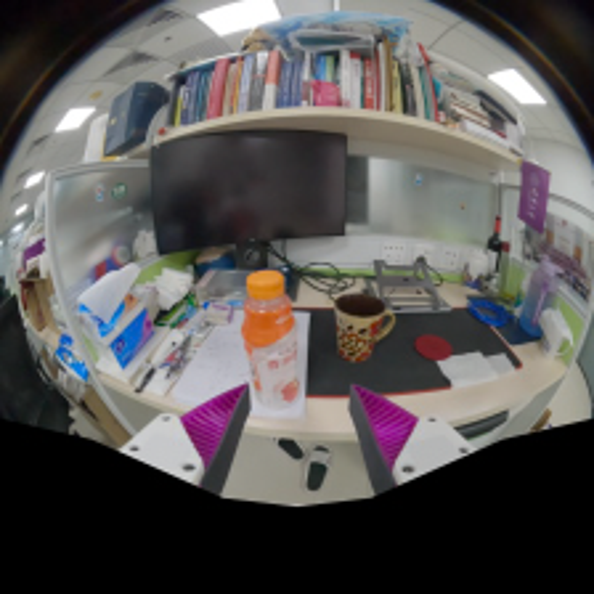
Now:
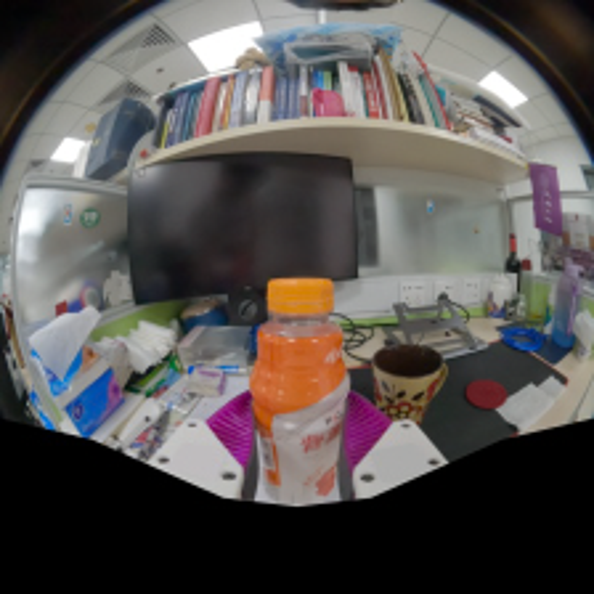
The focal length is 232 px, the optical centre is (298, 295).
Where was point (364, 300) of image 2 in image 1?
[350, 254]
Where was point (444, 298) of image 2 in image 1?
[421, 261]
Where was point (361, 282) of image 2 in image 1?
[348, 239]
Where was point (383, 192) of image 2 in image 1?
[376, 162]
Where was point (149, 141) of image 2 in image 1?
[165, 117]
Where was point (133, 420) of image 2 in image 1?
[163, 346]
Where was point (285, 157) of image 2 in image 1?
[287, 133]
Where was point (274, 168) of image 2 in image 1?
[277, 142]
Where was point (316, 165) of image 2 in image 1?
[315, 140]
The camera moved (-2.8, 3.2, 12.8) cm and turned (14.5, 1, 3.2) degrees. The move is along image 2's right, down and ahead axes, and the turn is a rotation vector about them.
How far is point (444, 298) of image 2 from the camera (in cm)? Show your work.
Match in image 1: (421, 261)
Lens distortion: too large to triangulate
Estimated depth ≈ 58.1 cm
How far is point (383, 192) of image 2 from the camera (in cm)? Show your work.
Match in image 1: (376, 162)
Lens distortion: too large to triangulate
Estimated depth ≈ 59.0 cm
